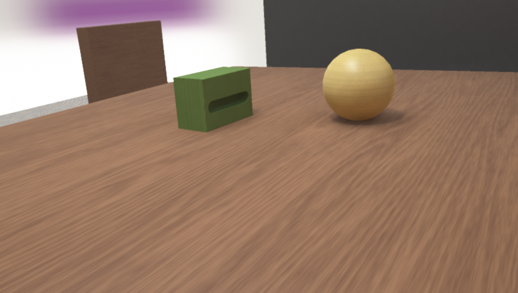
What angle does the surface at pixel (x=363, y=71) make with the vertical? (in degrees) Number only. 29
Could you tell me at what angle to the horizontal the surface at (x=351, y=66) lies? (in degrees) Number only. 50
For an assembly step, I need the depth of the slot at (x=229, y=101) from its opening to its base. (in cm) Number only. 1.3
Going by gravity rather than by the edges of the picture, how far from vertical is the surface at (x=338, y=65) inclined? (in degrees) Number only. 40
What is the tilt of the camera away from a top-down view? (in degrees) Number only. 73
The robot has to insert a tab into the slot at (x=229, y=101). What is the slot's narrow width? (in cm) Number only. 1.2
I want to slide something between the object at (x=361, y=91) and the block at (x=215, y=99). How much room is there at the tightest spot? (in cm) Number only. 7.7
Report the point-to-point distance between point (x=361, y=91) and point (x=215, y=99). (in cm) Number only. 13.4
